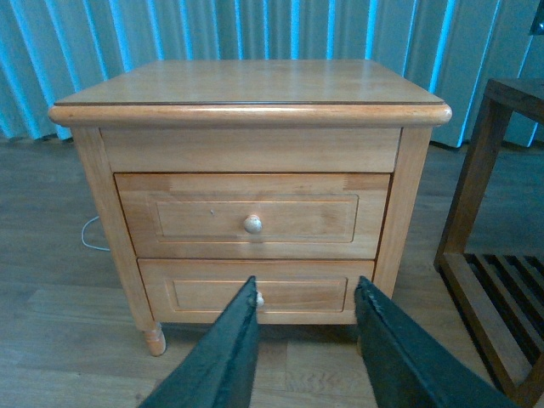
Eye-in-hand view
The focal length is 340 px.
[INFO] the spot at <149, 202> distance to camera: 18.4 in
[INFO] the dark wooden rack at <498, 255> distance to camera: 32.6 in
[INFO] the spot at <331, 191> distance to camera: 17.9 in
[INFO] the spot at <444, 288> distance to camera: 32.1 in
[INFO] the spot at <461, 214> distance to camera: 30.3 in
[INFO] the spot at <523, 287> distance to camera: 28.5 in
